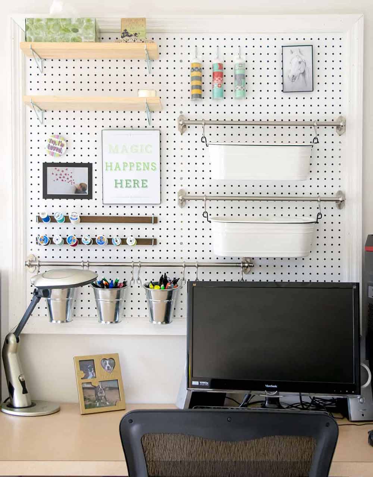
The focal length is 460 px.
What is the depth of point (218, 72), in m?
1.638
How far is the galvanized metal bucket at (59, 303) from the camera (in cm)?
158.7
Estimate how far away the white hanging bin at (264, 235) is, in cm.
154.0
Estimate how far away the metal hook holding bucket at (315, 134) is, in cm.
167.4
